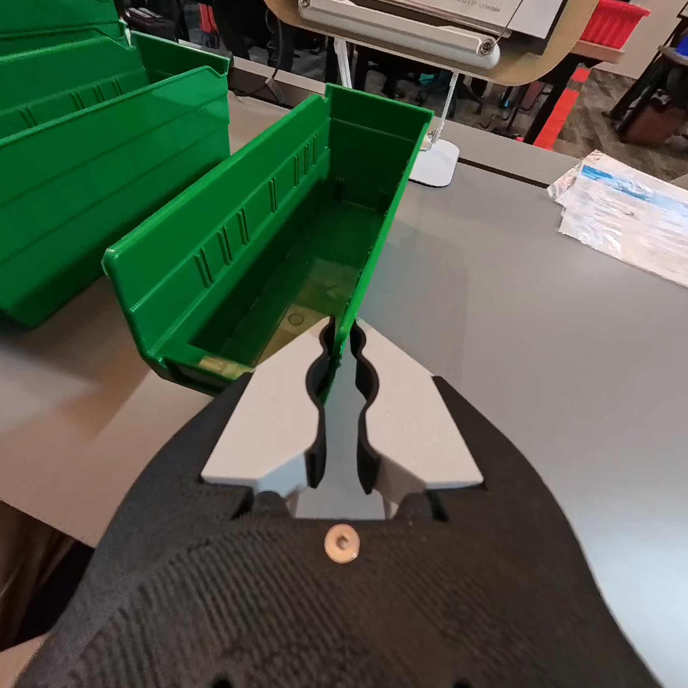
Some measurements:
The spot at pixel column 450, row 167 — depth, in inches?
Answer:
Close to 17.1 in.
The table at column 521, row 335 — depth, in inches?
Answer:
Close to 10.4 in.
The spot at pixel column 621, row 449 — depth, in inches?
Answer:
Close to 8.3 in.
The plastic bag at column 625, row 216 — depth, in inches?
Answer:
Close to 16.7 in.
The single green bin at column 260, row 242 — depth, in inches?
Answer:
Close to 8.6 in.
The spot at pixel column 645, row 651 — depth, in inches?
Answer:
Close to 5.8 in.
